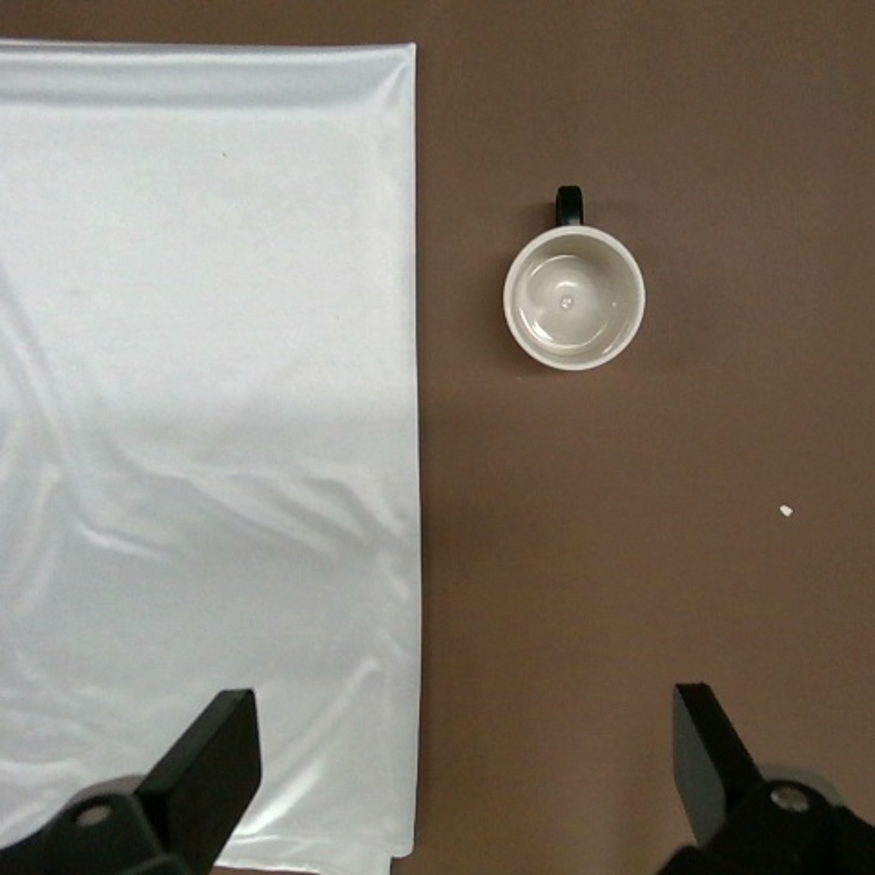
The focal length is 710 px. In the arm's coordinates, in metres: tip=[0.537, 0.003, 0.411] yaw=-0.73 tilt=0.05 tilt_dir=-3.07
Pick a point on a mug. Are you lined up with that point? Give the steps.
Mug: pixel (573, 292)
Going straight down, the gripper lands at: (515, 435)
Gap right in the picture ≈ 0.047 m
Gap up in the picture ≈ 0.113 m
Picture right, in the arm's axes = (cos(yaw), sin(yaw)) = (cos(-0.73), sin(-0.73)) = (0.745, -0.667)
Picture up, in the arm's axes = (-sin(yaw), cos(yaw)) = (0.667, 0.745)
Move = gap right * picture right + gap up * picture up = 0.047 * (0.745, -0.667) + 0.113 * (0.667, 0.745) = (0.110, 0.053) m
New position = tip + move = (0.537, 0.003) + (0.110, 0.053) = (0.647, 0.056) m
Distance to move = sqrt(0.110^2 + 0.053^2) = 0.122 m
Lined up (within 0.02 m)? 0.122 >= 0.02, so no
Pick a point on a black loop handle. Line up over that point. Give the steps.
Black loop handle: pixel (569, 199)
Going straight down, the gripper lands at: (515, 435)
Gap right in the picture ≈ 0.043 m
Gap up in the picture ≈ 0.177 m
Picture right, in the arm's axes = (cos(yaw), sin(yaw)) = (cos(-0.73), sin(-0.73)) = (0.745, -0.667)
Picture up, in the arm's axes = (-sin(yaw), cos(yaw)) = (0.667, 0.745)
Move = gap right * picture right + gap up * picture up = 0.043 * (0.745, -0.667) + 0.177 * (0.667, 0.745) = (0.150, 0.103) m
New position = tip + move = (0.537, 0.003) + (0.150, 0.103) = (0.687, 0.106) m
Distance to move = sqrt(0.150^2 + 0.103^2) = 0.182 m
Lined up before the move (within 0.02 m)? 0.182 >= 0.02, so no
